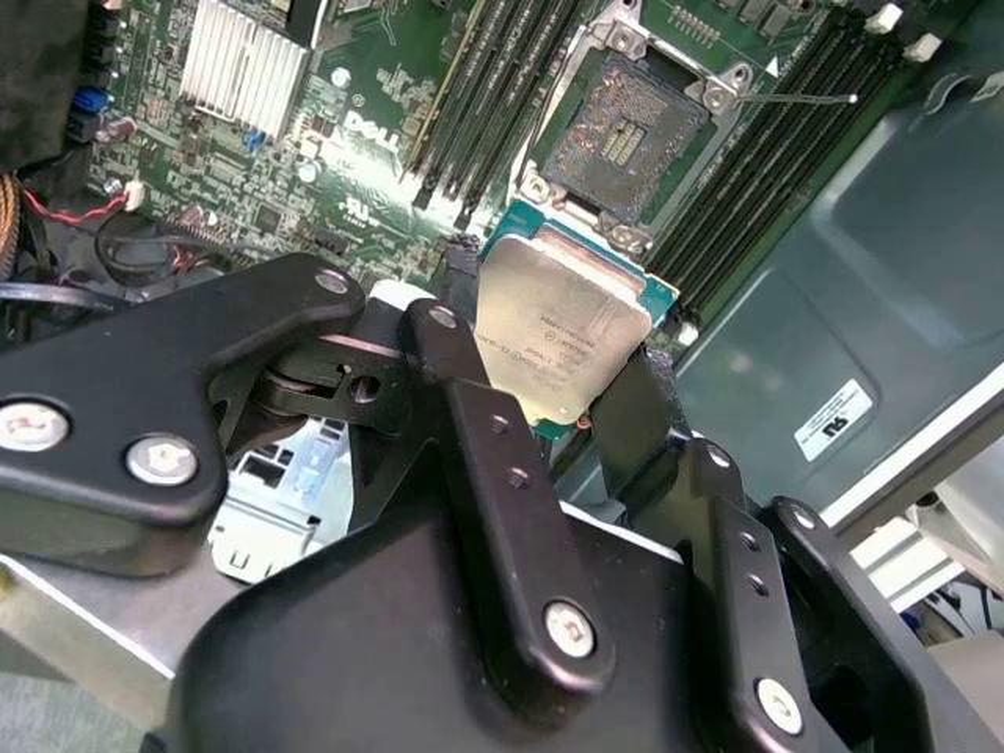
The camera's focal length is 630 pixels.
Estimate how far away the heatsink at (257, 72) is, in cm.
25.1
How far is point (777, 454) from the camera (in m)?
0.237
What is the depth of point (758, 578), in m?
0.086
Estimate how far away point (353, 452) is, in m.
0.110
